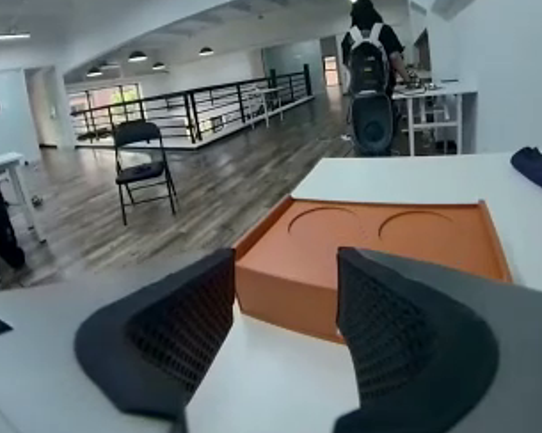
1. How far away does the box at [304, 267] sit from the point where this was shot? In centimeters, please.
24.5 centimeters or so.
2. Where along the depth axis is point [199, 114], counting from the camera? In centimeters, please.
Roughly 447.1 centimeters.
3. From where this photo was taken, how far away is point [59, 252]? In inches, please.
Somewhere near 73.5 inches.
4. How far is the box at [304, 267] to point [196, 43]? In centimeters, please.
It comes to 538.5 centimeters.
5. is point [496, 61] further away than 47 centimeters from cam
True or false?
True
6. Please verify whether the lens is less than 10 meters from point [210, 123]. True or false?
True
